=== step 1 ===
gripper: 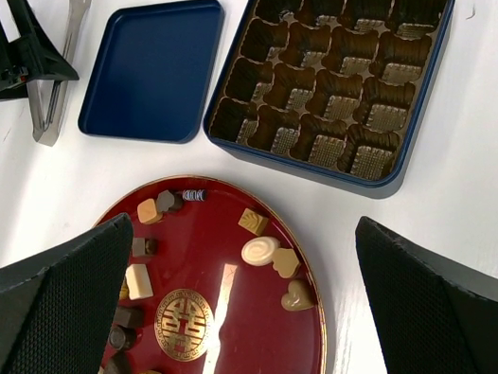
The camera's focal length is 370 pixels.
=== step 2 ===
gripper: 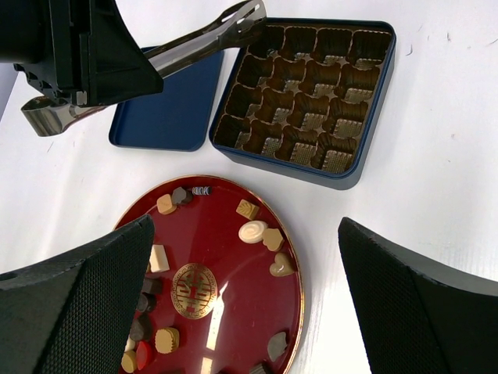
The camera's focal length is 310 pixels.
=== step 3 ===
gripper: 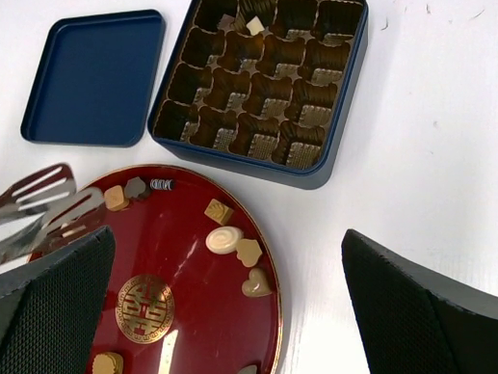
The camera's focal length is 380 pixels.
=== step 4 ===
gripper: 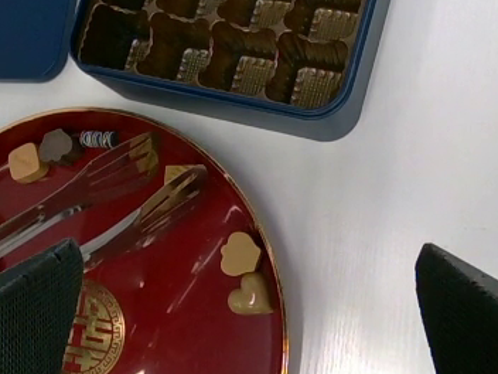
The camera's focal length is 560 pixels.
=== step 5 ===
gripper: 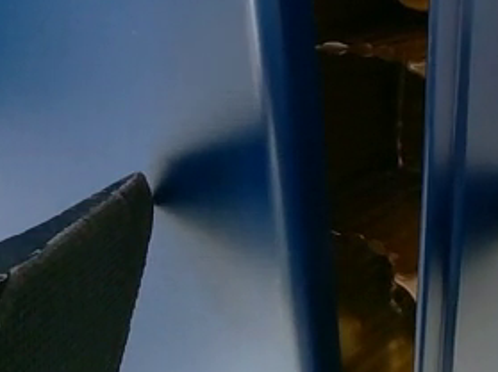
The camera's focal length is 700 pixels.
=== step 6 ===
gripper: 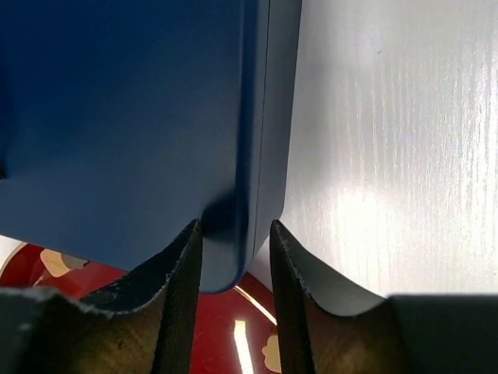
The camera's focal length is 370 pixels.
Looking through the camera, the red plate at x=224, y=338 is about 9.9 inches away.
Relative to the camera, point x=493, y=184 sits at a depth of 6.6 inches.
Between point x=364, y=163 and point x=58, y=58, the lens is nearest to point x=58, y=58.
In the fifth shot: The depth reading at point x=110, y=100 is 6.2 inches.
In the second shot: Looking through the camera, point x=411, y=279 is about 3.3 inches away.
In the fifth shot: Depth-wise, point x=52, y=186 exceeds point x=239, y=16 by 2.4 inches.
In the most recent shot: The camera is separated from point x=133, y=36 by 5.1 inches.
